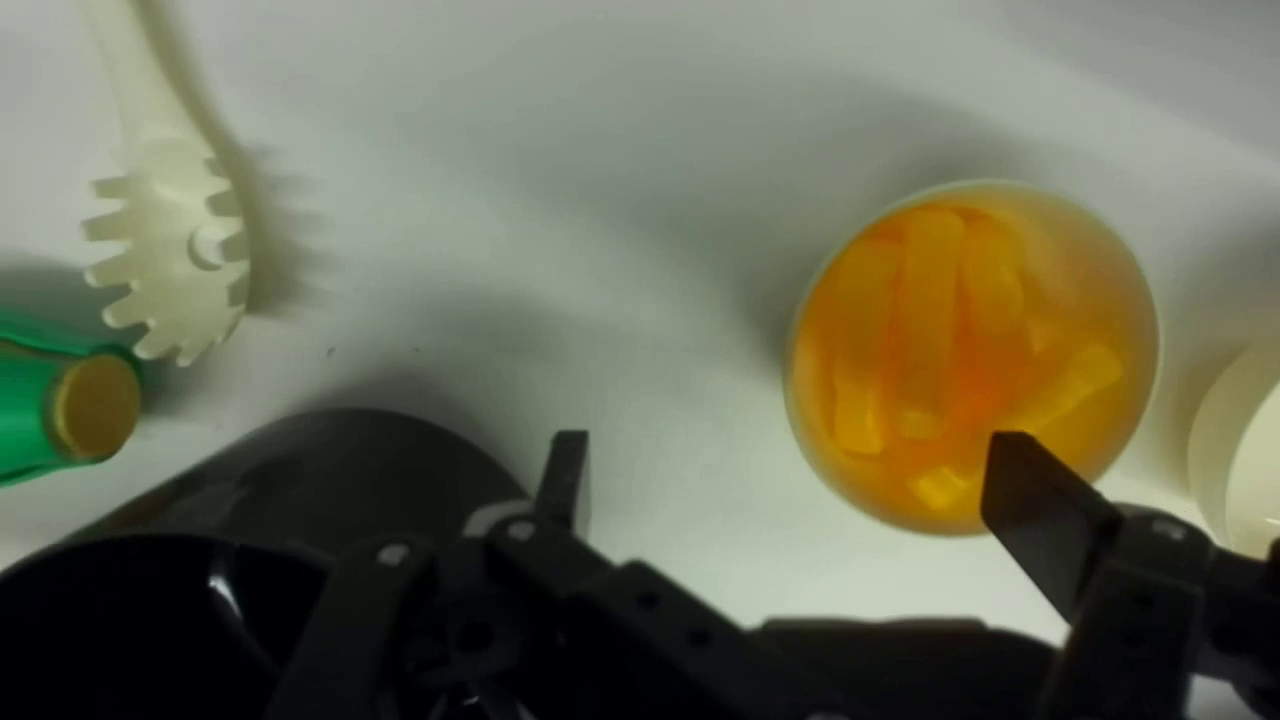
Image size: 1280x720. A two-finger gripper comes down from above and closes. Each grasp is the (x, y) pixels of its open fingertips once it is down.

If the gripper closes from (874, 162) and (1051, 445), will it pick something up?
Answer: Yes

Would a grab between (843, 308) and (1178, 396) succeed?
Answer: No

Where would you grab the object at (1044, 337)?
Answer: [[865, 166], [1028, 459]]

